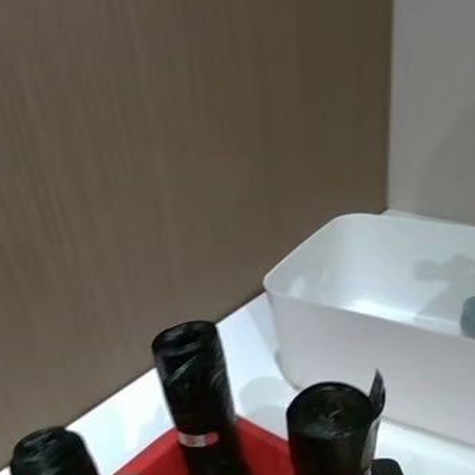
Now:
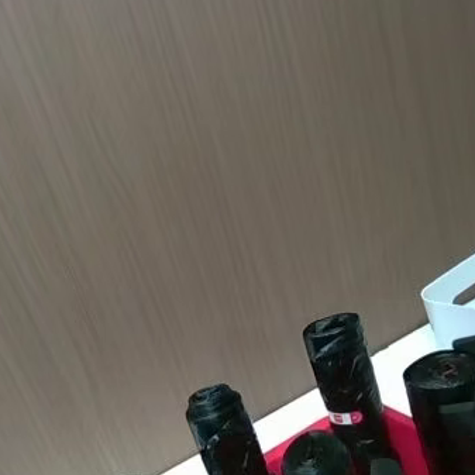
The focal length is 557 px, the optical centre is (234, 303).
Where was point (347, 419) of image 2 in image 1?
[201, 441]
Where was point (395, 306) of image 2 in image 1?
[223, 282]
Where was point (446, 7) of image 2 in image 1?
out of view
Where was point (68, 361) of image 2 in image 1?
out of view
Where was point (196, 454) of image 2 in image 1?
[5, 468]
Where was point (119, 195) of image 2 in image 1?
out of view
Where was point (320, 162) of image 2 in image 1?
[152, 123]
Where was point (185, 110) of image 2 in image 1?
out of view
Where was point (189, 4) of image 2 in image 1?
out of view
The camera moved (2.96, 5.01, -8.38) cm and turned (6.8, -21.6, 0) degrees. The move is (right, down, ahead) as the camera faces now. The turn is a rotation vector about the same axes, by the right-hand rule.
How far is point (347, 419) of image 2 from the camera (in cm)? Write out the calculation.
Match in image 1: (201, 441)
Lens distortion: small
Without the rotation = (201, 441) rotated by (-6.8, 21.6, 0) degrees = (420, 524)
Parallax in y = 524 - 419 = 105 px
Pixels from centre = 524 - 303 = 221 px
Depth = (focal length · move down - pixels from centre · move ahead) / parallax = (557 · 5.01 - 221 · (-8.38)) / 105 = (2790.57 - (-1851.98)) / 105 = 4642.55 / 105 = 44.2 cm
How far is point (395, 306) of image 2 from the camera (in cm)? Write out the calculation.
Match in image 1: (223, 282)
Lens distortion: small
Without the rotation = (223, 282) rotated by (-6.8, 21.6, 0) degrees = (442, 350)
Parallax in x = 442 - 395 = 47 px
Pixels from centre = 442 - 234 = 208 px
Depth = (focal length · move right - pixels from centre · move ahead) / parallax = (557 · 2.96 - 208 · (-8.38)) / 47 = (1648.72 - (-1743.04)) / 47 = 3391.76 / 47 = 72.2 cm
